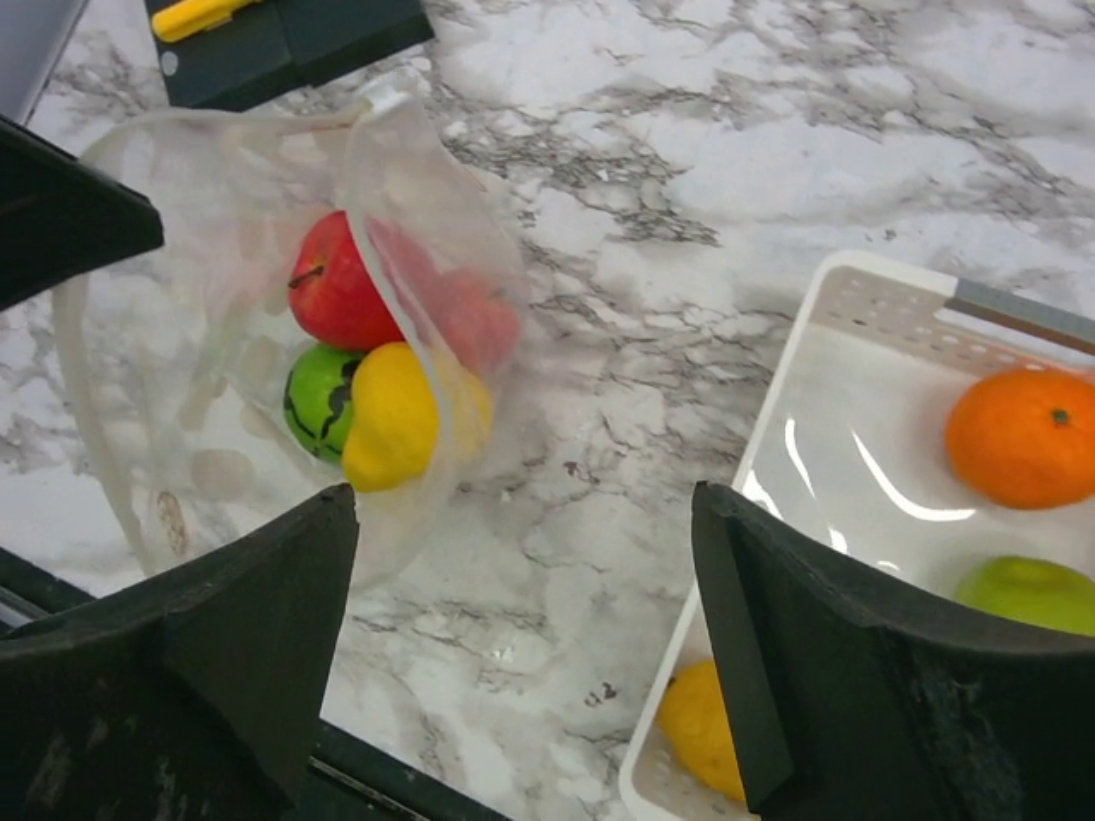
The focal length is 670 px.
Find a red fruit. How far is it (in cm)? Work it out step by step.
Location: (336, 303)
Edges: (306, 236), (360, 351)
Span in the image = √((360 − 306)² + (351 − 236)²) = 127 px
Real span ≈ 6.7 cm
Depth = focal length × real span ÷ span in the image = 670 × 6.7 ÷ 127 = 35.3 cm
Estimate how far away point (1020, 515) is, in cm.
37.5
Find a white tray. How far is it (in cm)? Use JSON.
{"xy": [842, 460], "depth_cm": 39.5}
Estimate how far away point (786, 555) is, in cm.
9.8
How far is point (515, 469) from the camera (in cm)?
43.0
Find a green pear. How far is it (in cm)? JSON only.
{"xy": [1032, 590], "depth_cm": 32.0}
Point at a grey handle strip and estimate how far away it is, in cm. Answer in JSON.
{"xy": [979, 300], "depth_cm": 32.0}
